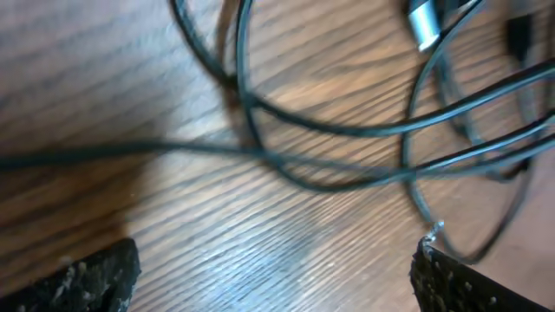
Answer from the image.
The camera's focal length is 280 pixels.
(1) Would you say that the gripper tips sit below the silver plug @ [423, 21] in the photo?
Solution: yes
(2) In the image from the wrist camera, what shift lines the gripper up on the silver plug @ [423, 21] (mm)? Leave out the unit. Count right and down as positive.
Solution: [80, -72]
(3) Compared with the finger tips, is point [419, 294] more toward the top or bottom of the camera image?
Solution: bottom
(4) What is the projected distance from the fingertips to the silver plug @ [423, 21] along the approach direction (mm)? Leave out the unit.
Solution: 100
